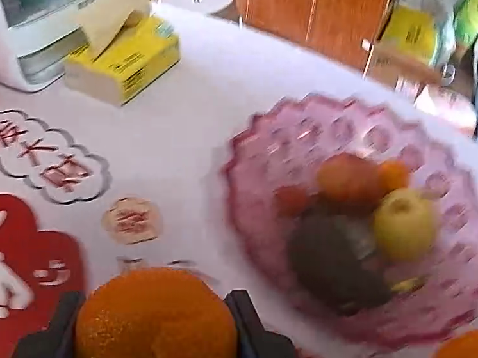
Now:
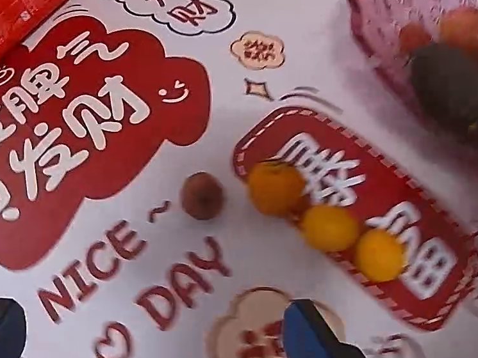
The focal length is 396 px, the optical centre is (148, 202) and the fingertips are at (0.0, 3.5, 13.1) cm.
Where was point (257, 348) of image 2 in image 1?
out of view
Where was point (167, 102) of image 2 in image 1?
[46, 285]
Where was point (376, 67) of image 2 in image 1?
[252, 239]
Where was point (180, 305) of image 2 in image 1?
out of view
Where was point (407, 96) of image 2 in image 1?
[284, 271]
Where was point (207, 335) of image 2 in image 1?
out of view
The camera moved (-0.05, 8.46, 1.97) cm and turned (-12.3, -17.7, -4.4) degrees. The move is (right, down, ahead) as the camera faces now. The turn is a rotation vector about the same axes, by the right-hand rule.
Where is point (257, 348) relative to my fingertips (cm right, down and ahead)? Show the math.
Same point in image 1: out of view, so can't triangulate
Depth ≈ 23.5 cm
Right of the camera ≈ 7.0 cm
Down from the camera ≈ 9.4 cm
From the fingertips = (right, down, depth) - fingertips = (7.0, 9.4, 23.5) - (0.0, 3.5, 13.1) = (7.0, 5.9, 10.4) cm
Would the fingertips close on that exact spot? no
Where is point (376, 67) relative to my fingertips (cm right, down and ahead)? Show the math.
Same point in image 1: (252, 239)
Lens distortion: too large to triangulate
Depth ≈ 21.9 cm
Right of the camera ≈ 15.1 cm
Down from the camera ≈ -9.0 cm
From the fingertips = (right, down, depth) - fingertips = (15.1, -9.0, 21.9) - (0.0, 3.5, 13.1) = (15.1, -12.5, 8.8) cm
Would the fingertips close on that exact spot? no
